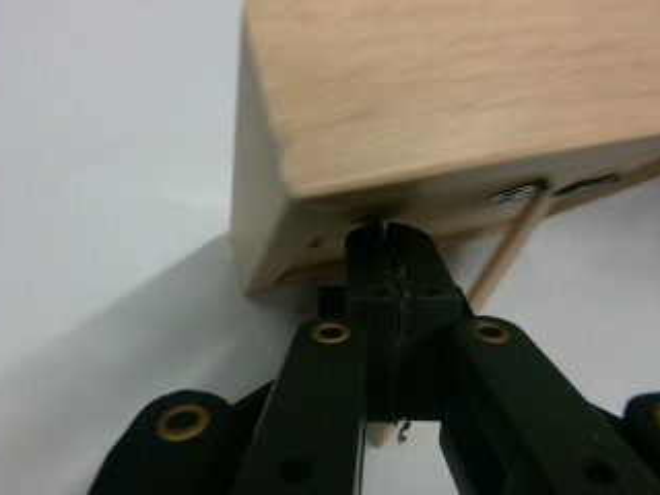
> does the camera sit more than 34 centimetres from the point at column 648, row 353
No
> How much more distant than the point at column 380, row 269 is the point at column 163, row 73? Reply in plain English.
It's 13.7 centimetres deeper.
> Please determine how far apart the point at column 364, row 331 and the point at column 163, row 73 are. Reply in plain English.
Looks like 19.9 centimetres.
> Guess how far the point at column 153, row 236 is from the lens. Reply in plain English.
The point at column 153, row 236 sits about 17.1 centimetres away.
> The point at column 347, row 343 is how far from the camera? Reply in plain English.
It's roughly 7.0 centimetres from the lens.
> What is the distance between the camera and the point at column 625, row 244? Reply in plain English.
That's 19.5 centimetres.
